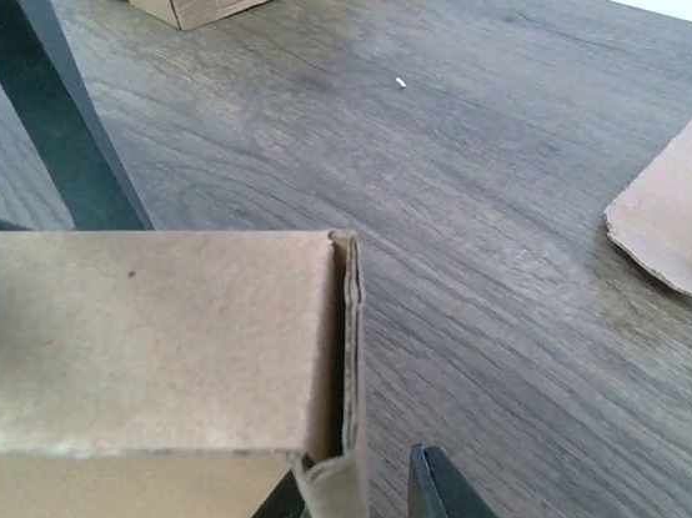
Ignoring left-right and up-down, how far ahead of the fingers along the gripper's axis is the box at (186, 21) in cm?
about 40.4 centimetres
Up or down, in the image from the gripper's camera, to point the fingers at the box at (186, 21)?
up
